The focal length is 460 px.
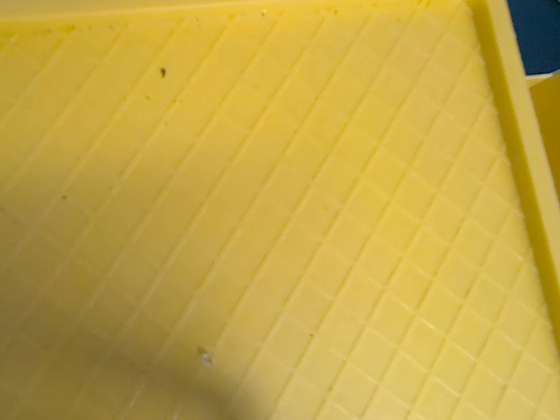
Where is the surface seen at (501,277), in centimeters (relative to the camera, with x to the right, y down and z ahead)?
(5.6, 1.7, 14.0)

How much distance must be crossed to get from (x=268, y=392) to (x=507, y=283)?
2.81 inches

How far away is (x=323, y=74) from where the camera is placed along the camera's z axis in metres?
0.128

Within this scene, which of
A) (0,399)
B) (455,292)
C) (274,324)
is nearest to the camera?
(0,399)

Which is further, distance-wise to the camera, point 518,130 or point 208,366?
point 518,130

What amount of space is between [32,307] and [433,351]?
0.099 metres

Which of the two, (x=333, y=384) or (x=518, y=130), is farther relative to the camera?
(x=518, y=130)

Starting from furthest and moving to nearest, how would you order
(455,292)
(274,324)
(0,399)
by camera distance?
(455,292) > (274,324) > (0,399)

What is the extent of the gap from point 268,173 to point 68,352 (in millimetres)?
63

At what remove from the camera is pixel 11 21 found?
0.096 meters

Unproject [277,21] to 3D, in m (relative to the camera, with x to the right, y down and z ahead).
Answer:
(-0.002, -0.047, 0.125)

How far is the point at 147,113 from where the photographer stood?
0.357 feet

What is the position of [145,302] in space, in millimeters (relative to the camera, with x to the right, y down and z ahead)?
(-32, 20, 102)

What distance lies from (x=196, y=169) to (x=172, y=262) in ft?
0.073

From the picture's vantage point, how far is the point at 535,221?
14.3 cm

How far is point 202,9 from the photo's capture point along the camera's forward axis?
0.116 metres

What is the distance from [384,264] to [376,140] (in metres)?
0.031

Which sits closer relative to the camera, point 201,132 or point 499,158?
point 201,132

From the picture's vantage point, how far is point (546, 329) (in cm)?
14.3

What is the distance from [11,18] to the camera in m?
0.096

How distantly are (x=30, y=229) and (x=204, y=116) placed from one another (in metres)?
0.050

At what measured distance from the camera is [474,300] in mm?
135

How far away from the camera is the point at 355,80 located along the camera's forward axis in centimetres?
13.2
